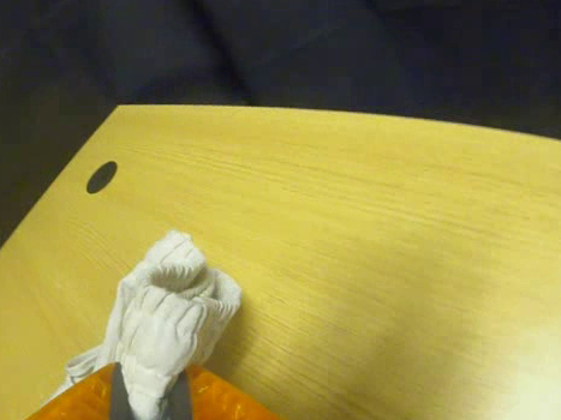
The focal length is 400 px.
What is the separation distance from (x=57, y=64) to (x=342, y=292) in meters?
0.458

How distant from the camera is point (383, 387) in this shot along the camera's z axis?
0.566 ft

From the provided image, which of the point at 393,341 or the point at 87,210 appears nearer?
the point at 393,341

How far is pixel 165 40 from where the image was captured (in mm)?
470

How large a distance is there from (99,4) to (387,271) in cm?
50.3

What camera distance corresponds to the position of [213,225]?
29.5 cm

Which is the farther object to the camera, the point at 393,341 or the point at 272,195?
the point at 272,195

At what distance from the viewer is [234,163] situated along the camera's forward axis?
1.079ft

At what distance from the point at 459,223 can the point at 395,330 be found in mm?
77

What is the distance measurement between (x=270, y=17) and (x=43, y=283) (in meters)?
0.457

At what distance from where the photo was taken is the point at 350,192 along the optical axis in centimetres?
25.8

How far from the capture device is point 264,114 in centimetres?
34.9

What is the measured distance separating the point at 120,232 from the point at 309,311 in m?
0.210

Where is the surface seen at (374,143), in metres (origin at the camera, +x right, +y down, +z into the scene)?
(0.070, -0.052, 0.272)

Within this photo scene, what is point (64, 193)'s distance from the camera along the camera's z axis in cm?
43.1

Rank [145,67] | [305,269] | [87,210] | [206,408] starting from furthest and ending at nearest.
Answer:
1. [145,67]
2. [87,210]
3. [305,269]
4. [206,408]

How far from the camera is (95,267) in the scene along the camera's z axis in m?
0.320

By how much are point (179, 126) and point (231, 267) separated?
0.726 feet

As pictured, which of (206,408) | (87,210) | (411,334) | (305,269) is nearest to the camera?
(206,408)

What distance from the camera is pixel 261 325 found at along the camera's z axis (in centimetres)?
22.3

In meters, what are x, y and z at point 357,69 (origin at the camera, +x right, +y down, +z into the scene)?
(0.119, -0.211, 0.495)

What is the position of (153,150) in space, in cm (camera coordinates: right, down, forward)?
(-13.7, -7.5, 39.8)

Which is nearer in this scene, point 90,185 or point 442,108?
point 90,185
